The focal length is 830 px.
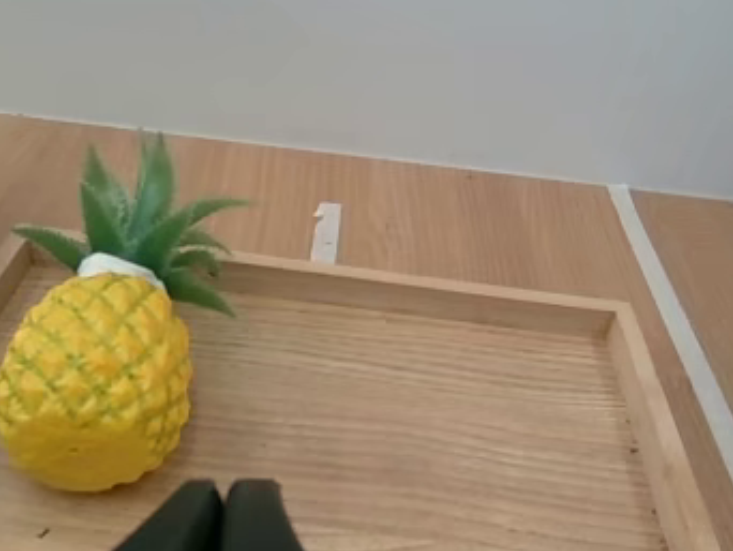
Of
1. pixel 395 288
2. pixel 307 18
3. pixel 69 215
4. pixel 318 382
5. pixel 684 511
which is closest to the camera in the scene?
pixel 684 511

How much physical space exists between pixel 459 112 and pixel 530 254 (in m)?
0.099

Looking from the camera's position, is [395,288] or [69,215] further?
[69,215]

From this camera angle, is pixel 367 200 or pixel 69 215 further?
pixel 367 200

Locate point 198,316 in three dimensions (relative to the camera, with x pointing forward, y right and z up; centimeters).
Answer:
(32.9, -6.7, -1.6)

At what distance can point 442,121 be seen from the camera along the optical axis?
0.469 meters

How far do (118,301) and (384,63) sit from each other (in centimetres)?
25.6

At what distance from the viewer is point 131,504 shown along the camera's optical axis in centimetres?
25.0

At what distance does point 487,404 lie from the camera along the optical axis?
0.310 meters

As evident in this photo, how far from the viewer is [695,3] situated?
43.0 centimetres

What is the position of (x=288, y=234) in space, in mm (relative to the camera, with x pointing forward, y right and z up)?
(404, -38, 20)

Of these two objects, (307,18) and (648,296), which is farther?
(307,18)

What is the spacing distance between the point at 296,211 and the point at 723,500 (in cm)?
23.4

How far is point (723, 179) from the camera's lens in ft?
1.589

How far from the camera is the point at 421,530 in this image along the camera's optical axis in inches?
10.17

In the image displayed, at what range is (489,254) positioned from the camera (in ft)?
1.349

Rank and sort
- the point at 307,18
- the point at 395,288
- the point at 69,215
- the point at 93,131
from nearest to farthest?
the point at 395,288 < the point at 69,215 < the point at 307,18 < the point at 93,131

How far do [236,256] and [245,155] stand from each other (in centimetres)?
13.9

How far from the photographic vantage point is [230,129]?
0.475m

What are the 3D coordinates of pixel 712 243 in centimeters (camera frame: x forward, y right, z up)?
(44.8, 18.2, 1.7)

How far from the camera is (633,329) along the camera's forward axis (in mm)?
334

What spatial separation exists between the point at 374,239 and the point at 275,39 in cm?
12.5

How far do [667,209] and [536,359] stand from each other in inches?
7.32
